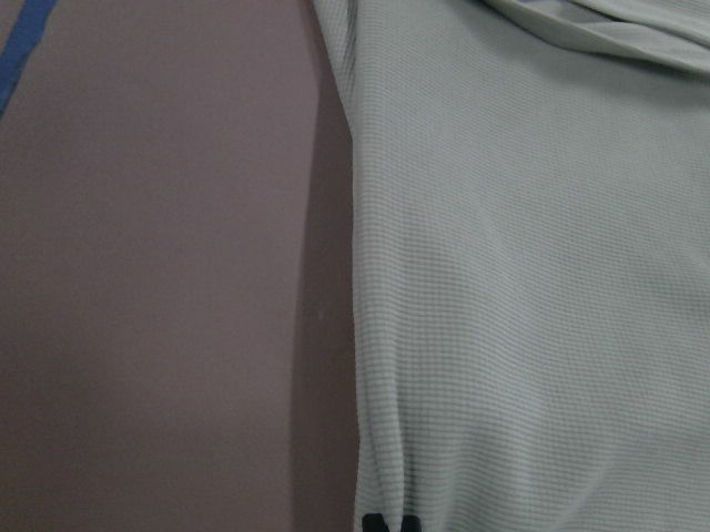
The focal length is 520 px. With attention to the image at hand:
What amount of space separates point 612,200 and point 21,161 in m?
0.23

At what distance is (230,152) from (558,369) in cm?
14.7

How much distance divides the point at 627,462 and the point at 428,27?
7.69 inches

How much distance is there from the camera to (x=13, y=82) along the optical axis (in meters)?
0.18

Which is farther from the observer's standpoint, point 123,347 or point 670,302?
point 670,302

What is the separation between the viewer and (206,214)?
181 millimetres

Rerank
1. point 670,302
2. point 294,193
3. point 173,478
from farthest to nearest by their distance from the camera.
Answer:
1. point 670,302
2. point 294,193
3. point 173,478

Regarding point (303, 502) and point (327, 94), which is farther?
point (327, 94)

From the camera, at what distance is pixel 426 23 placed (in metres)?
0.23

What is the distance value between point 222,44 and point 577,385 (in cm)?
18.9

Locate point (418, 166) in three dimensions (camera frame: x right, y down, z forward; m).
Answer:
(0.025, -0.040, 0.203)

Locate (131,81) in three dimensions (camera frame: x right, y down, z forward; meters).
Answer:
(-0.082, -0.068, 0.188)

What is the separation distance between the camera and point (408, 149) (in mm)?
205

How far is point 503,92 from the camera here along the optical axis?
0.758ft

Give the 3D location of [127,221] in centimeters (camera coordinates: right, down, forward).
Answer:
(-7.7, -1.6, 17.3)

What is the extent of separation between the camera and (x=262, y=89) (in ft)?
0.66

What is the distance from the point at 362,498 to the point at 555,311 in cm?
10.4

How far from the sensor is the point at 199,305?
17.2cm

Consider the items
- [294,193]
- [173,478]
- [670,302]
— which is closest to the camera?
[173,478]

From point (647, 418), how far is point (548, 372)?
42mm

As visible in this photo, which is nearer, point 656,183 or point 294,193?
point 294,193

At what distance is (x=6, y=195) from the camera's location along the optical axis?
0.17 m

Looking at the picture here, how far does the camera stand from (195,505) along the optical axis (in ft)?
0.51
